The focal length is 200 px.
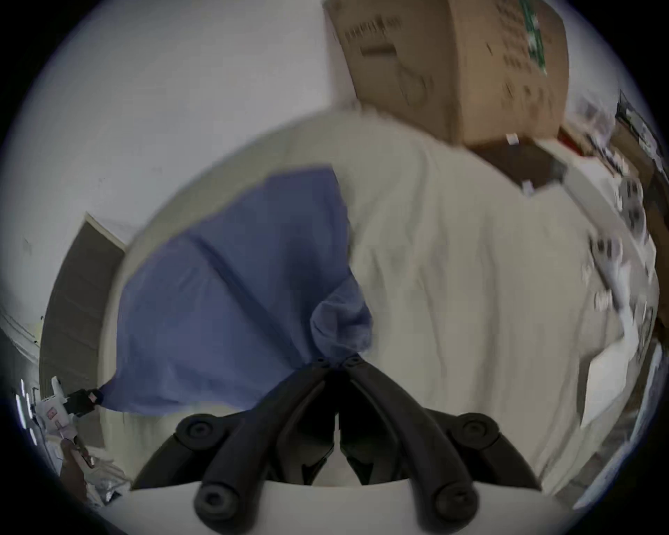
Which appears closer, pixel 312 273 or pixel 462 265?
pixel 462 265

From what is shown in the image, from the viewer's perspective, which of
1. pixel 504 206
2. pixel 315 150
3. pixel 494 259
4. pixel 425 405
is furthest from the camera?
pixel 315 150

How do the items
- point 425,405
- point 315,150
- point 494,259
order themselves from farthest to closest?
point 315,150 → point 494,259 → point 425,405

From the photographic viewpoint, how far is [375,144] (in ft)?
1.13

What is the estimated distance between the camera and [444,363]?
144 mm

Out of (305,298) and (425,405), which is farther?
(305,298)

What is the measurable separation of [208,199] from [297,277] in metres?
0.41

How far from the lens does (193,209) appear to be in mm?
452

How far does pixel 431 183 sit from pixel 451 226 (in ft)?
0.28

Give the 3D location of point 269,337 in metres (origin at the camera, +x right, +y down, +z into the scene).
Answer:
(-0.074, 0.080, 0.211)

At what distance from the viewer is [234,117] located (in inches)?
22.39

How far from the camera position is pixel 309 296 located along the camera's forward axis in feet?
0.71

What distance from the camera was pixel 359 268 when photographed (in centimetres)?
21.4

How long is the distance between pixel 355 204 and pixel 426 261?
0.416 ft

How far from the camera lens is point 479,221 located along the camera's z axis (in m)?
0.20

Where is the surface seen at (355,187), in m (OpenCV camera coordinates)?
(0.033, -0.123, 0.286)

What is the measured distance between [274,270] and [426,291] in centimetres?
18.1

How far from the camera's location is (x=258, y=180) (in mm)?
392

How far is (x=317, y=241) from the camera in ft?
0.82

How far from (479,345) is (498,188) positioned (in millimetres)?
233

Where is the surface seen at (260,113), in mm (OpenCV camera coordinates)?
(-294, -616, 594)

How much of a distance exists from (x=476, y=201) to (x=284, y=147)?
1.536 feet

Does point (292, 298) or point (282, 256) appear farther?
point (282, 256)
